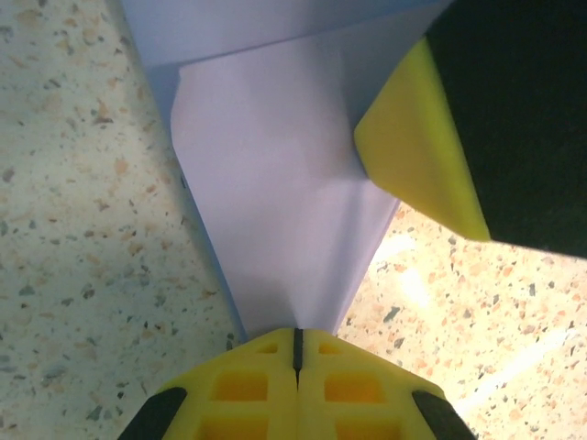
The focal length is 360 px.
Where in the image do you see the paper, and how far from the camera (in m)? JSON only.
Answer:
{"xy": [275, 183], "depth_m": 0.089}

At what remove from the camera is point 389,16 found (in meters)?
0.092

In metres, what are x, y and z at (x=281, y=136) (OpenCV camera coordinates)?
(-0.003, -0.021, 0.088)

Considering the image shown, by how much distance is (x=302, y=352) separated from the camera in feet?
0.251

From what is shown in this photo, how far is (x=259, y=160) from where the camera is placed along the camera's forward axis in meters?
0.087

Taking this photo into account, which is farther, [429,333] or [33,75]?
[429,333]

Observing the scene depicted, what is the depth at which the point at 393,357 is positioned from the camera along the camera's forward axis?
0.336ft

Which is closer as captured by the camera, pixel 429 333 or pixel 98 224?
pixel 98 224

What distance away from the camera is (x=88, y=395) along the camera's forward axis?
0.085 metres

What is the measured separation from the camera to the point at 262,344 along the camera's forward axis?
3.16 inches

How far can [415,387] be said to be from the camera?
0.063m

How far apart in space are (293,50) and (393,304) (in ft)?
0.238

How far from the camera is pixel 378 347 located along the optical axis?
0.332 feet

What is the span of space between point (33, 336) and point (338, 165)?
0.083 metres

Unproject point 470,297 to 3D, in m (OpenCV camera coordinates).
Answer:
(0.053, 0.023, 0.106)

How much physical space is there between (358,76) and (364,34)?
11 mm

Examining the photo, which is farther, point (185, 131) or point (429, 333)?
point (429, 333)

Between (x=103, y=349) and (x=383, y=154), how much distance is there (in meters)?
0.080
